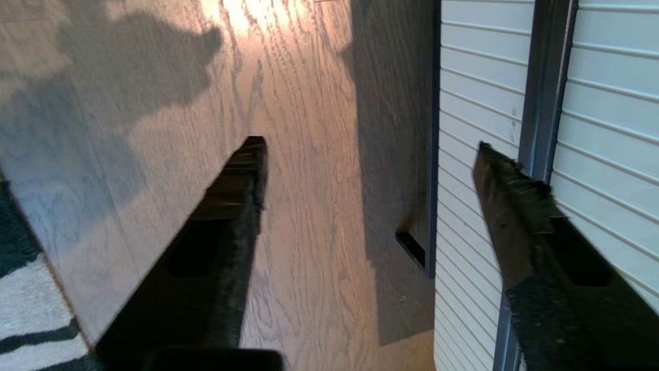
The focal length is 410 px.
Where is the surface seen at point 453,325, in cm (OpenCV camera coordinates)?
(14.3, 16.1, 47.1)

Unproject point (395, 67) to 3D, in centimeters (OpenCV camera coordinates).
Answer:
(8.1, -14.3, 49.1)

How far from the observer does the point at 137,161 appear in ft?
1.488

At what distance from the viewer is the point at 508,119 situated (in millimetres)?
311

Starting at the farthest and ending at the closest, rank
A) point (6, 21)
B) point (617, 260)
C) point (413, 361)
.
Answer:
point (413, 361)
point (6, 21)
point (617, 260)

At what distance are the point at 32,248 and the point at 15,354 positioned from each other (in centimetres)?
14.9

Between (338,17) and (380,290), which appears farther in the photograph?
(380,290)

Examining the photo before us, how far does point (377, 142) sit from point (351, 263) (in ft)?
0.617

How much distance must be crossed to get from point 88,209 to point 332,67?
31.7 cm

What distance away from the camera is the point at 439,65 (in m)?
0.390

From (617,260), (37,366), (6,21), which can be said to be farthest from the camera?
(37,366)

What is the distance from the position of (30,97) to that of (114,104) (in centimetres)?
7.3

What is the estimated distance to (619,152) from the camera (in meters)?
0.226

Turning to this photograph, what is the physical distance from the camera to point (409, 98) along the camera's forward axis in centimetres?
51.5

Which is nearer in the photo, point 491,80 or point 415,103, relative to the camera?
point 491,80

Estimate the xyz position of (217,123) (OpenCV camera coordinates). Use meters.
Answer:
(-0.126, -0.070, 0.461)

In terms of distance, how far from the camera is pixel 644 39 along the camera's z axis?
0.657 ft

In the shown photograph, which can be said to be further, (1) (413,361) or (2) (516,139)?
(1) (413,361)

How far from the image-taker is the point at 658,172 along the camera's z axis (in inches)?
8.23

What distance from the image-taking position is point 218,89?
446 mm

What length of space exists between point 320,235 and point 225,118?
8.14 inches

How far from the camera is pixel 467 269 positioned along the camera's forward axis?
16.45 inches

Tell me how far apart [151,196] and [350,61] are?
0.913 feet
